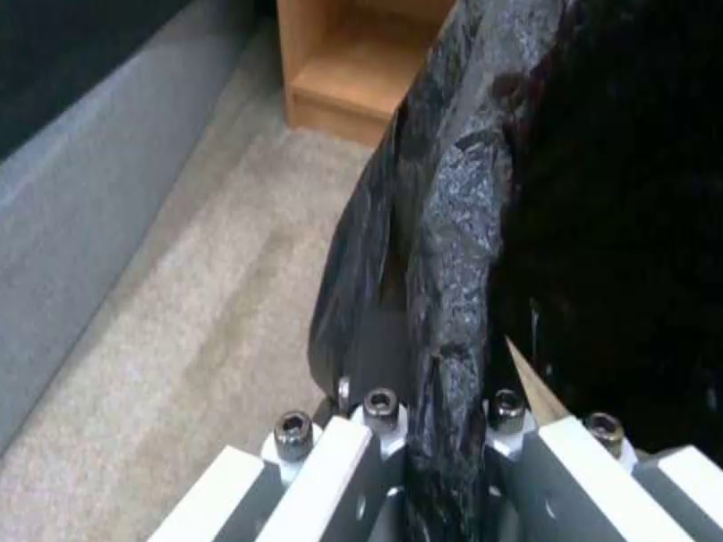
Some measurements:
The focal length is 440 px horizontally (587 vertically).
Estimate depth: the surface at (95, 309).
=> approximately 59.5 centimeters
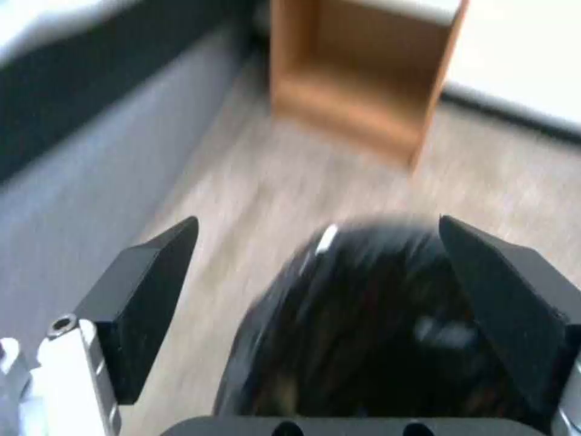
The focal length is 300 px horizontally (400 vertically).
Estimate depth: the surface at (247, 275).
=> approximately 56.0 centimeters
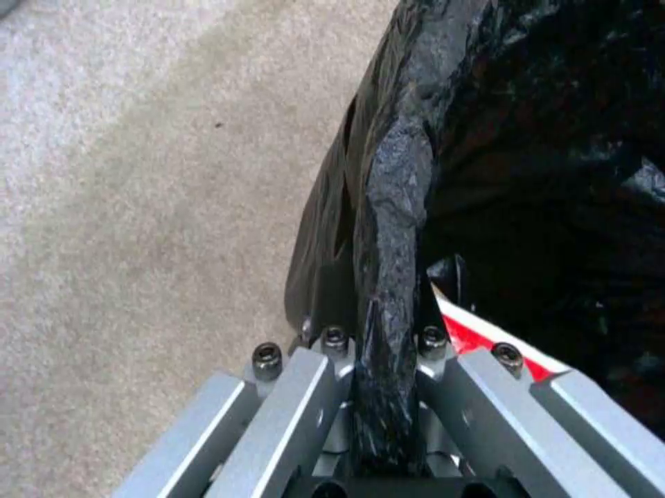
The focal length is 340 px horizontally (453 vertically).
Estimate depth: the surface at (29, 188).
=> approximately 29.9 centimeters
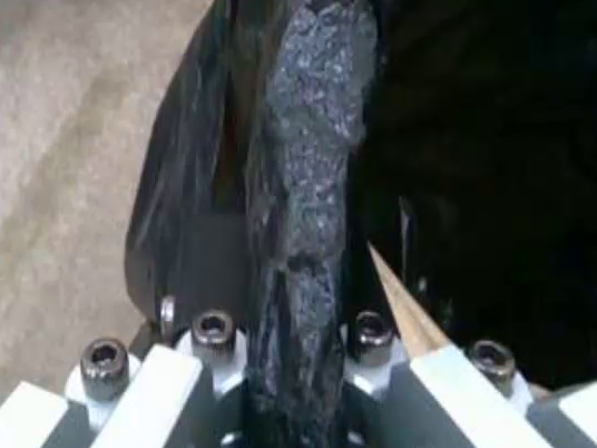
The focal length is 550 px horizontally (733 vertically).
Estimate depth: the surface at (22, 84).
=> approximately 59.5 centimeters
